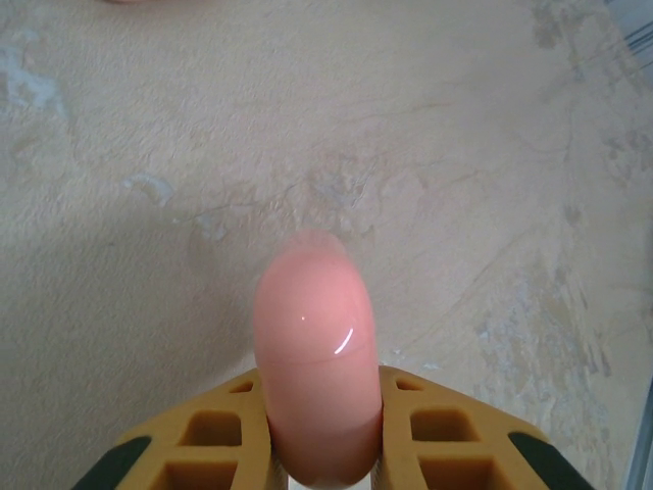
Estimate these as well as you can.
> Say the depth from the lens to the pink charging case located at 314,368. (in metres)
0.060 m
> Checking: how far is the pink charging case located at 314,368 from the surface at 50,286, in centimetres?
8.8 cm
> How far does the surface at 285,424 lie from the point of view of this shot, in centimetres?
6.4 cm
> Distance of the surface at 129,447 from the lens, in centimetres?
6.0 cm
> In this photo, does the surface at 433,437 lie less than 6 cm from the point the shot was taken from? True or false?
false
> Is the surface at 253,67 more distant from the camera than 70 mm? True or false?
true
